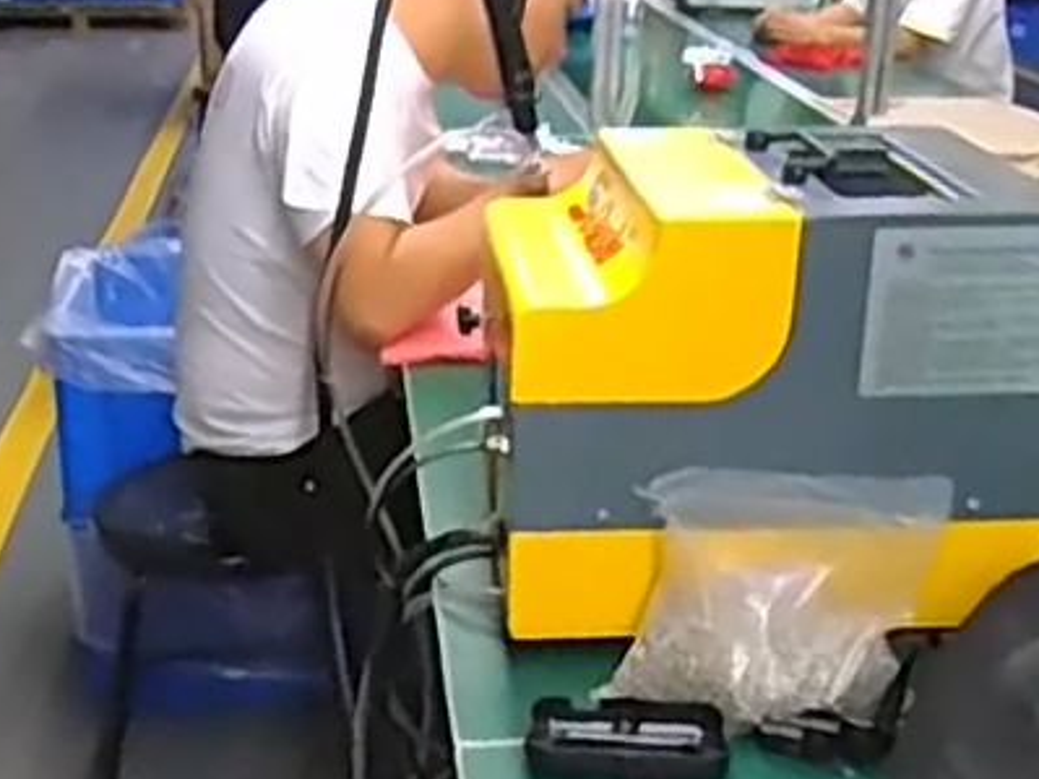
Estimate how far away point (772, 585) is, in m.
0.80
